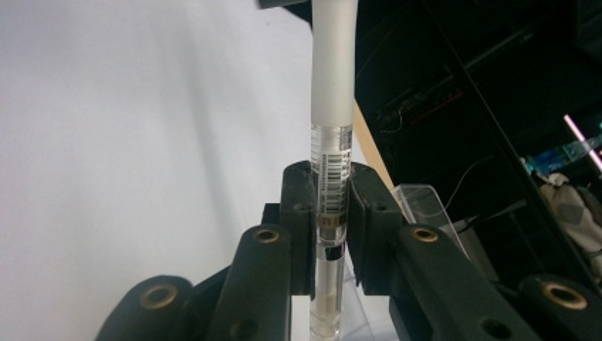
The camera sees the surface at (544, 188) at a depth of 39.2 inches.
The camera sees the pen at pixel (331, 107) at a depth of 3.3 inches.
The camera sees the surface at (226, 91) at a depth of 10.8 inches.
